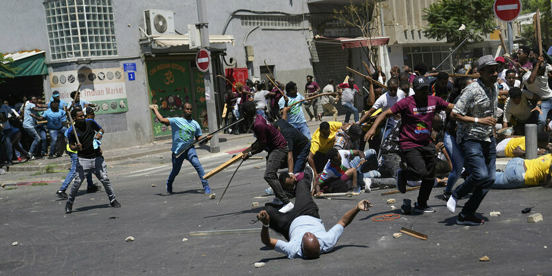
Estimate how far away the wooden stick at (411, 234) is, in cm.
640.4
